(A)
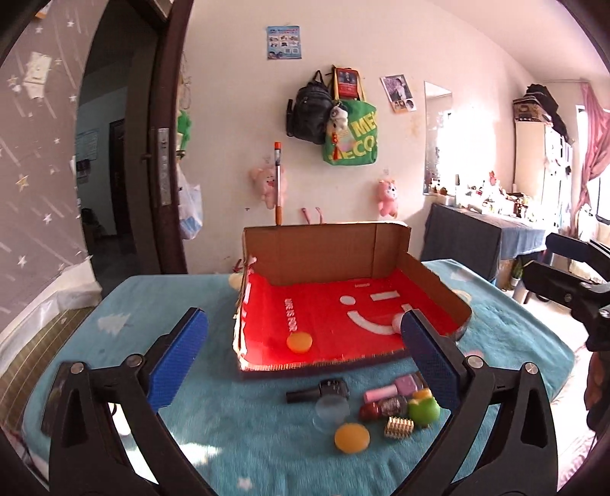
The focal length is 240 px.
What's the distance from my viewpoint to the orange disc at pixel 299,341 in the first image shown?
Around 32.2cm
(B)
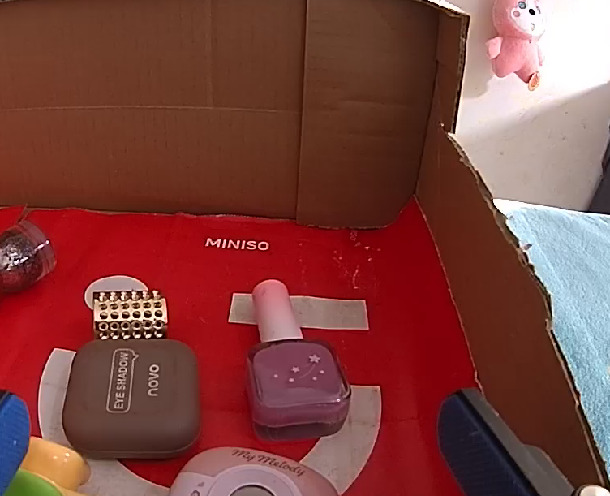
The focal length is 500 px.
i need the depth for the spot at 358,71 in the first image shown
Around 108.8cm
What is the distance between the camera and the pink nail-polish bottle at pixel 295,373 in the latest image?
Around 17.3cm
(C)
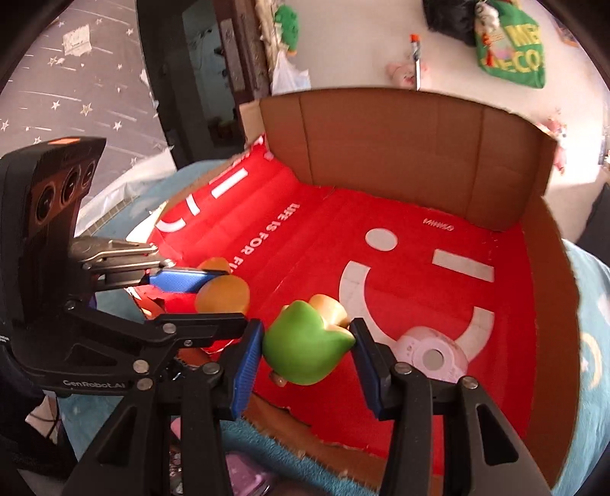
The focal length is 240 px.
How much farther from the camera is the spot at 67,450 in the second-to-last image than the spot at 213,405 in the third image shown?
6.0cm
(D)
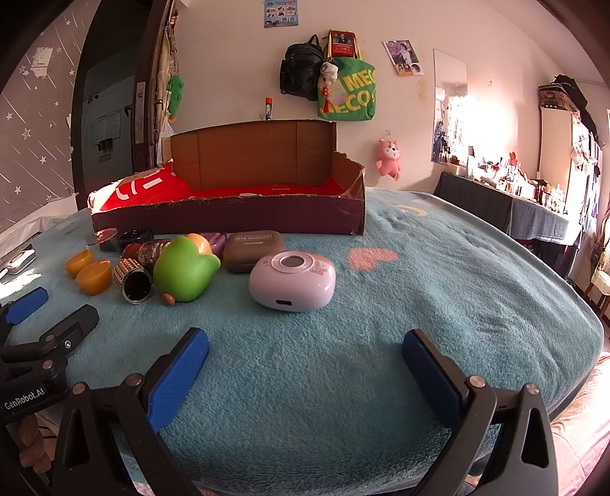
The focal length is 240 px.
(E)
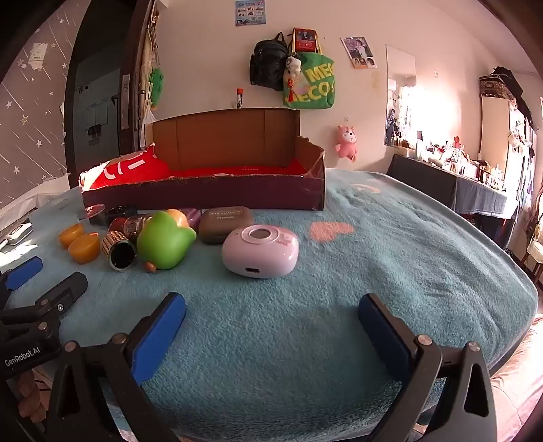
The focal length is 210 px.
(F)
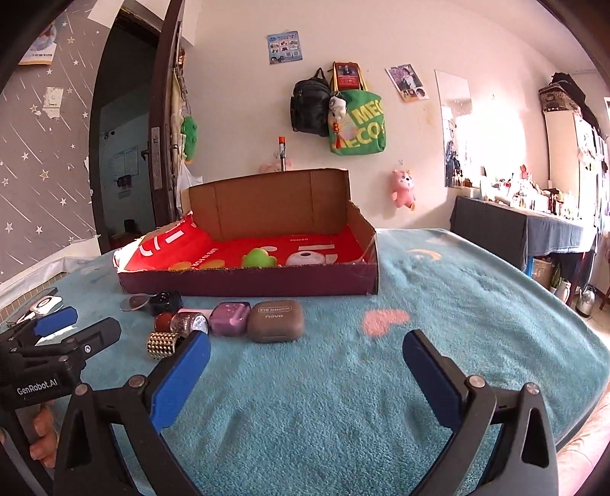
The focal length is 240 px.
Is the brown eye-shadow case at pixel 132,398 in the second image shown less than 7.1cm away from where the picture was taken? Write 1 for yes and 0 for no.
0
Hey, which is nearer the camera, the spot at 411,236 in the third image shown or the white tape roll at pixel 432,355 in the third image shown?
The white tape roll at pixel 432,355 in the third image shown
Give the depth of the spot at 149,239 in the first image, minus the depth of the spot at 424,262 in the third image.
108.3cm
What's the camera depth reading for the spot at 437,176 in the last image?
Around 126.2cm
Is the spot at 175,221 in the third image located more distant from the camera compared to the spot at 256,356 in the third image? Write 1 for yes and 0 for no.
1
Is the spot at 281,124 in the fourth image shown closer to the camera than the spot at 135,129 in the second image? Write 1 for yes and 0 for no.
0
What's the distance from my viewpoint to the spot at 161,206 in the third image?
Around 21.0cm
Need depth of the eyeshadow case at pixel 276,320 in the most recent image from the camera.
Around 18.8cm
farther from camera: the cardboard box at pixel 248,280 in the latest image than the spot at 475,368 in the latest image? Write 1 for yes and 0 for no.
1
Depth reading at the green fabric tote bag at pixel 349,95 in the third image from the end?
Around 95.7cm
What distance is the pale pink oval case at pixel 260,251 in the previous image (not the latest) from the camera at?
Around 12.4cm
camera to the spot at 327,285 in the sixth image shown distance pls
Around 24.4cm
